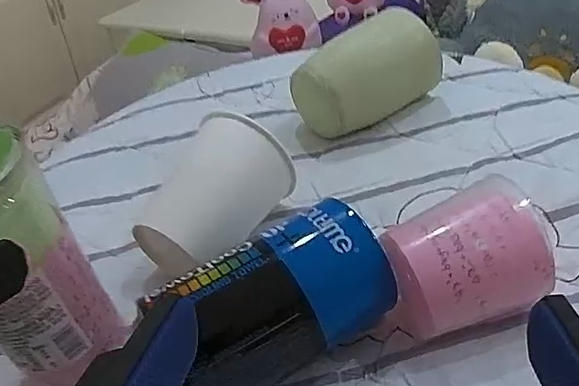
Prompt: From the camera's view, is the claim 'the white paper cup at pixel (235, 173) is not right of the pink cup at pixel (469, 260)' mistaken?
Response: no

Prompt: Shifting the white paper cup at pixel (235, 173) which way, right or left in the camera view, would widen the horizontal gap between it and the pink cup at pixel (469, 260)?
Response: left

